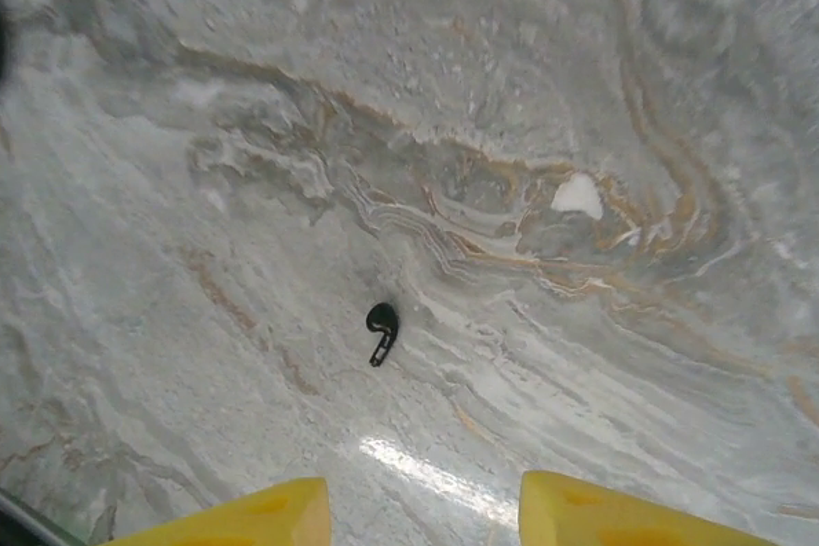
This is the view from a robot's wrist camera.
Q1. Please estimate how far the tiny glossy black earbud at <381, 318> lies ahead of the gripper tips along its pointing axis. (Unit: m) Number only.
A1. 0.158

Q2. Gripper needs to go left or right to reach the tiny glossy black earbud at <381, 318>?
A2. left

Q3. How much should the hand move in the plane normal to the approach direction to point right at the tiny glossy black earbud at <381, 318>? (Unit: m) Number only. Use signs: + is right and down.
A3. (-0.019, 0.049)

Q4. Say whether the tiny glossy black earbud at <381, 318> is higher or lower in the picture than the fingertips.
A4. higher

